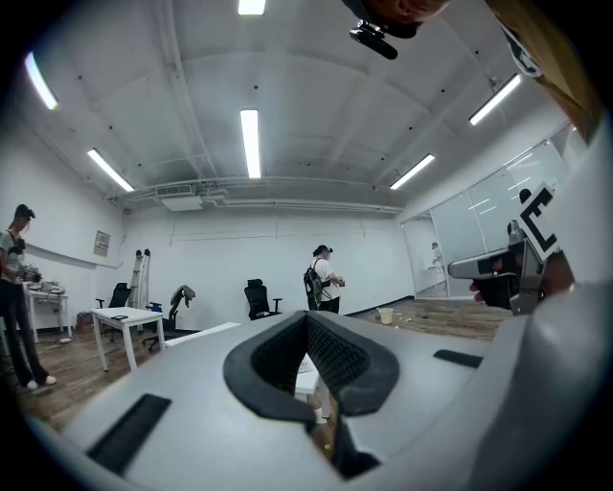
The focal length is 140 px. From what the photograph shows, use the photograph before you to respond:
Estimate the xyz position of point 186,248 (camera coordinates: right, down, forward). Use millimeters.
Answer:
(-2647, 150, 2707)

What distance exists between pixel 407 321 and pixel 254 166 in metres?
3.79

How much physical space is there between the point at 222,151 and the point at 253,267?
244.8 cm

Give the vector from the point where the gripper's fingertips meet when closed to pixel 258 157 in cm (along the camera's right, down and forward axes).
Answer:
(-67.5, -126.9, 174.4)

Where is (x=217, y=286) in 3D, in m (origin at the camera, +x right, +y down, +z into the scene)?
(-1.827, 0.932, 2.714)

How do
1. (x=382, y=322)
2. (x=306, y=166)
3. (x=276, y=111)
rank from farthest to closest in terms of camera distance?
(x=306, y=166)
(x=382, y=322)
(x=276, y=111)

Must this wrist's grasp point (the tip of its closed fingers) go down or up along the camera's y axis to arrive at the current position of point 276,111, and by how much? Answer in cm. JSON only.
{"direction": "up", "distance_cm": 219.8}

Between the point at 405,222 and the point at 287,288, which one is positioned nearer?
the point at 287,288

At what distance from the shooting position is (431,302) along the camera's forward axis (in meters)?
2.78

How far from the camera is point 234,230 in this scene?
3099 mm

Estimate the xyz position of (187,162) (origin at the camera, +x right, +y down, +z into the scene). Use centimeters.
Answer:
(-231.7, -157.6, 217.1)

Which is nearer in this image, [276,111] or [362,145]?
[276,111]

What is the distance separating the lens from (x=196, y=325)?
237.2 centimetres

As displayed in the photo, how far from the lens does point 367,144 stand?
2.73 metres

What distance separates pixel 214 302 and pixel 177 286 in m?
0.91

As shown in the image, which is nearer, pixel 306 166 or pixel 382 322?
pixel 382 322

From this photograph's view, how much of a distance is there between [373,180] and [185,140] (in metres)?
4.46

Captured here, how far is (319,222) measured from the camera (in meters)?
3.68

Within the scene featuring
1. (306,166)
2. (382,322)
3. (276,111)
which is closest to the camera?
(276,111)

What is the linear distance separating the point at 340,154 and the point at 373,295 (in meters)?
3.65

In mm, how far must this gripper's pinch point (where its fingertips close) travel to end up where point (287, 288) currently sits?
3139

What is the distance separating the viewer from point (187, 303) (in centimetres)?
214.7

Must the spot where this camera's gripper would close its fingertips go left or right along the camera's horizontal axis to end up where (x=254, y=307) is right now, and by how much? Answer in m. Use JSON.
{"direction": "left", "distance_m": 0.935}

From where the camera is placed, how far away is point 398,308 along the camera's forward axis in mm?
3078

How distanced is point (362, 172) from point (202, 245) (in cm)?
446.2

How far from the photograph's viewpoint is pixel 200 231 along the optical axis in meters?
2.89

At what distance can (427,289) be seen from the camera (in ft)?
10.53
